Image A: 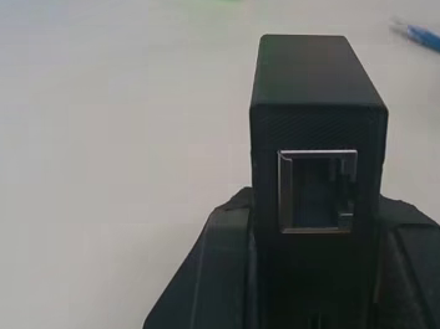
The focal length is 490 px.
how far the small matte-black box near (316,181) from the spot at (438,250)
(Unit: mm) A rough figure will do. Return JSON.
{"answer_mm": 21}
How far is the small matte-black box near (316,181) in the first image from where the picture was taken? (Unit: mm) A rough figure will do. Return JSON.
{"answer_mm": 74}
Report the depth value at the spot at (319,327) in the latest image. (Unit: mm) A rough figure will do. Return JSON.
{"answer_mm": 80}
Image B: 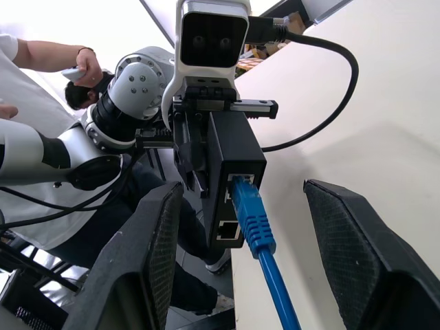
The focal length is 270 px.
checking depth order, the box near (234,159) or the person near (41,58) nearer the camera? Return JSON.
{"answer": "box"}
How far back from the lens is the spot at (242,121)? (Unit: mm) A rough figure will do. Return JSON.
{"answer_mm": 150}
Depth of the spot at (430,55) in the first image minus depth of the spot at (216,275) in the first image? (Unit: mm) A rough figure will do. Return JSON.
{"answer_mm": 263}
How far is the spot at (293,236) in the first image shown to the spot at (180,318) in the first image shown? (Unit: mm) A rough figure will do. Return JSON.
{"answer_mm": 22}
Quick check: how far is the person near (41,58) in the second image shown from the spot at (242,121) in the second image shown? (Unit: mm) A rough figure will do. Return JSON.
{"answer_mm": 941}
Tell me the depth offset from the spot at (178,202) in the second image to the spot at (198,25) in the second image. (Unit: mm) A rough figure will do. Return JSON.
{"answer_mm": 55}
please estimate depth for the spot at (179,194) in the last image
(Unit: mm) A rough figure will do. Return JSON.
{"answer_mm": 99}
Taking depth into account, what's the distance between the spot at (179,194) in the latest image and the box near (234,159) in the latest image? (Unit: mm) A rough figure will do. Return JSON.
{"answer_mm": 33}
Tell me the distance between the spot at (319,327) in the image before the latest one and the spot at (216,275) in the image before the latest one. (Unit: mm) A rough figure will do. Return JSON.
{"answer_mm": 23}
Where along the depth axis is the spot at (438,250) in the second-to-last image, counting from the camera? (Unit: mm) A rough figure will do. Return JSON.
{"answer_mm": 70}
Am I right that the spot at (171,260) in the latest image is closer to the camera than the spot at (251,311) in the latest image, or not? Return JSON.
{"answer": true}
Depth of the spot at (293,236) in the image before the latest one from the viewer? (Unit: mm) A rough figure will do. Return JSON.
{"answer_mm": 76}
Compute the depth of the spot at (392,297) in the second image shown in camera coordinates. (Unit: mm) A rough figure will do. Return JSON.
{"answer_mm": 59}
